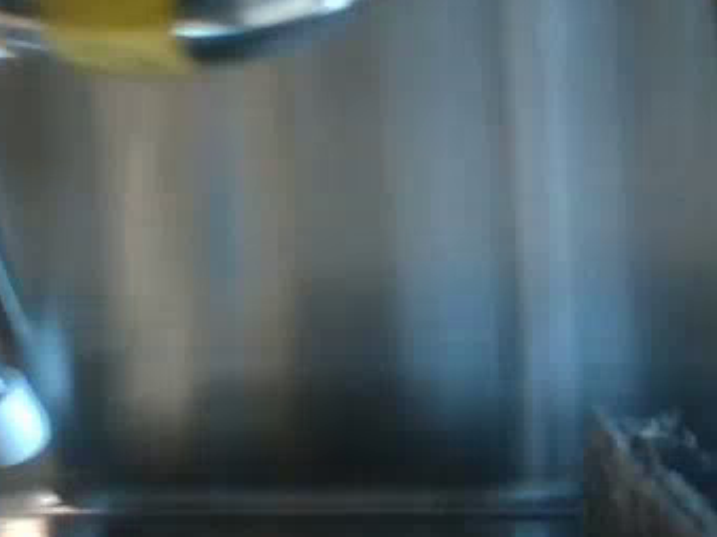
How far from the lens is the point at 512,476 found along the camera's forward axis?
0.827 feet

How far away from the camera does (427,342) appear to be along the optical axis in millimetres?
240

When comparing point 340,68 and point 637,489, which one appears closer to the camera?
point 637,489

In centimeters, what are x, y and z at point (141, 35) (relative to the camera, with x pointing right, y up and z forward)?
(-2.1, 2.3, 12.6)

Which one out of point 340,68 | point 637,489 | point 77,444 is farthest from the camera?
point 77,444

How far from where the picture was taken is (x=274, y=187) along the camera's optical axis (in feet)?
0.739

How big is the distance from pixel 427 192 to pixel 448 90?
0.062ft

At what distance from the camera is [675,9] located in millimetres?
210

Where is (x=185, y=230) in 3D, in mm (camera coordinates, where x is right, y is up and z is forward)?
(-31, 7, 229)

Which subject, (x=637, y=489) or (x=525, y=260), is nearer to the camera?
(x=637, y=489)

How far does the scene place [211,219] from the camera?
22.8 cm

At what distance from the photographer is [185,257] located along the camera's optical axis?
232mm

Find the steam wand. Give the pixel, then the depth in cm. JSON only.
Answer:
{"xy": [7, 423], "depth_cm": 23.1}

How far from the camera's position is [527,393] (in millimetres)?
245

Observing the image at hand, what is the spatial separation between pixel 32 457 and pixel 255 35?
150mm

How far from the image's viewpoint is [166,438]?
0.251 metres

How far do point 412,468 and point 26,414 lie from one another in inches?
2.94

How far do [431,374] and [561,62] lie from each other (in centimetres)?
6.3

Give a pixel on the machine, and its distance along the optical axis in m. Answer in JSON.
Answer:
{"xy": [457, 219], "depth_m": 0.228}
